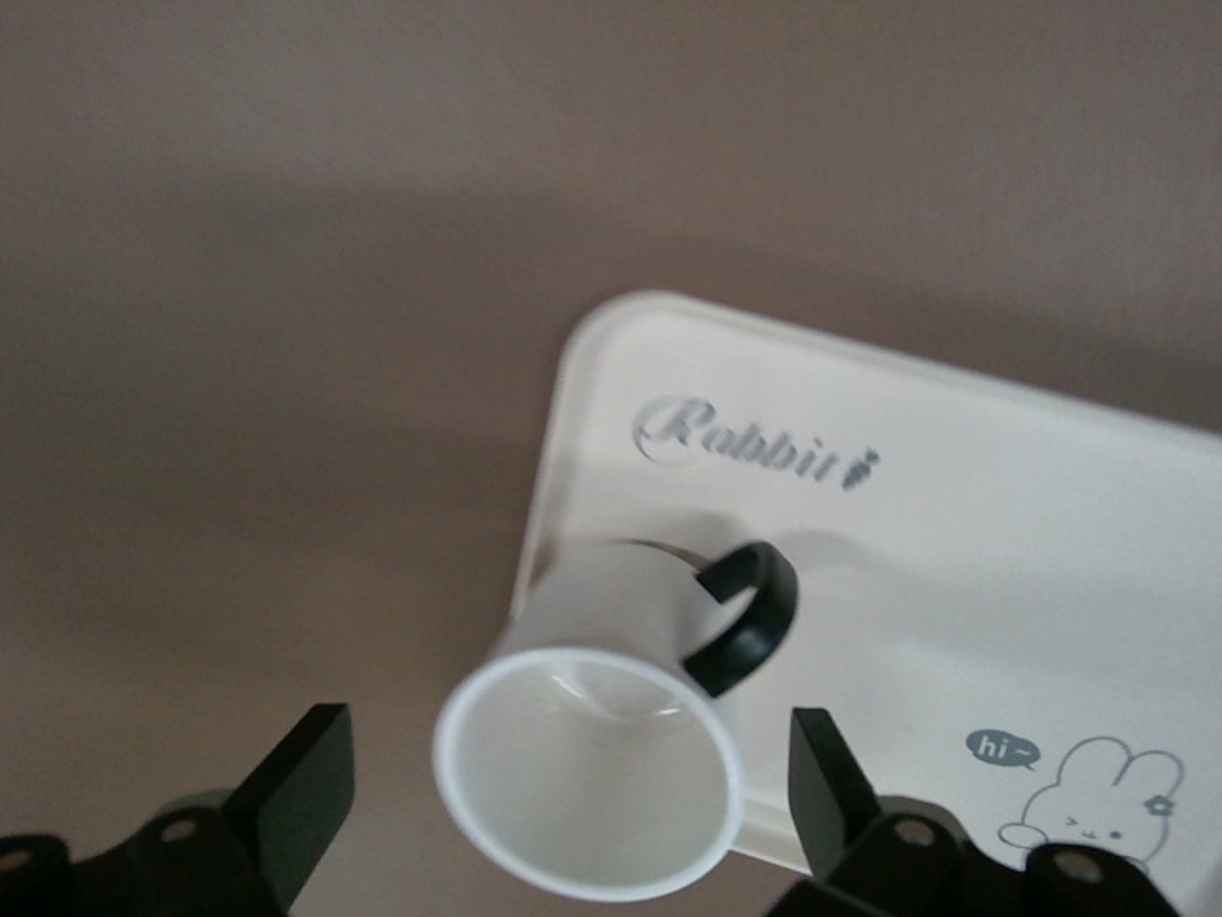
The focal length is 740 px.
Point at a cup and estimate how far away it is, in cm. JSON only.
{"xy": [587, 759], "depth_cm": 27.9}
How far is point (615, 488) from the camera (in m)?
0.284
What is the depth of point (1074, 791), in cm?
29.2
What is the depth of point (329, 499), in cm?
31.4
